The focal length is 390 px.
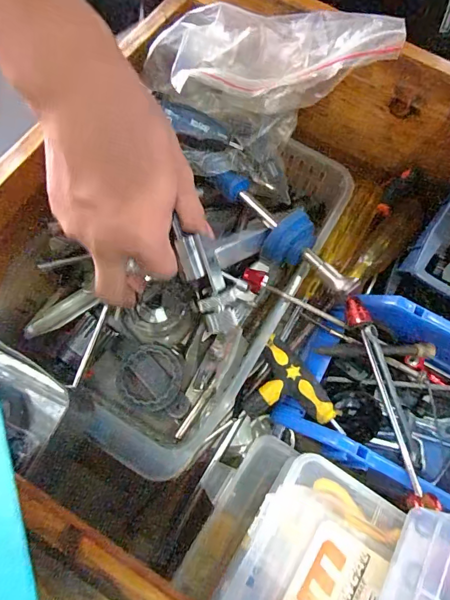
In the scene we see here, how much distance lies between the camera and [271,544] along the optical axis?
220 mm

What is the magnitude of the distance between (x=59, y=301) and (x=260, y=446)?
0.20m

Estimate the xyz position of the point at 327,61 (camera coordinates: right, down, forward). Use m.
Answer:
(0.070, -0.163, 0.266)

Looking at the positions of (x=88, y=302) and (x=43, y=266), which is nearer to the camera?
(x=43, y=266)

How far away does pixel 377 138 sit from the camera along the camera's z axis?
335mm

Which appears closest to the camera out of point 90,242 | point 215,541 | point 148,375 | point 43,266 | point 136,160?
point 136,160

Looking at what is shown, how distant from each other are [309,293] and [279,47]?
7.48 inches

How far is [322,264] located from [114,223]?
6.13 inches

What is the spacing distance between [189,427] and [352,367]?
0.14 metres

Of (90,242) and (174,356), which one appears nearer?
(90,242)

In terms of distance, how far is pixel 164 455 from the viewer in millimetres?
283

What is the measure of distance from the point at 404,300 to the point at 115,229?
0.679 feet

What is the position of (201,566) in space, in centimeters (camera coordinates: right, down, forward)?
(-1.5, 16.7, 24.5)

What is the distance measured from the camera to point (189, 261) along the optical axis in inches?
10.42

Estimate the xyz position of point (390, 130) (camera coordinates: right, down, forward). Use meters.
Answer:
(0.136, -0.138, 0.320)

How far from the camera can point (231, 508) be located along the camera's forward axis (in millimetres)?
262

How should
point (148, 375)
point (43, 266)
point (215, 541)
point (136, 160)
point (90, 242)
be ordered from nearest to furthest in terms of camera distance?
point (136, 160), point (90, 242), point (215, 541), point (43, 266), point (148, 375)

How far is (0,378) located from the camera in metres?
0.27

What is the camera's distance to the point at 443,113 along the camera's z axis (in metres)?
0.29

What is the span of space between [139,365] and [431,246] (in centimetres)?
23.8

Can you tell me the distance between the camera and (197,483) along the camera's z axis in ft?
0.99

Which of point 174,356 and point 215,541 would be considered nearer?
point 215,541

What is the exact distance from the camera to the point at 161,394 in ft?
1.05
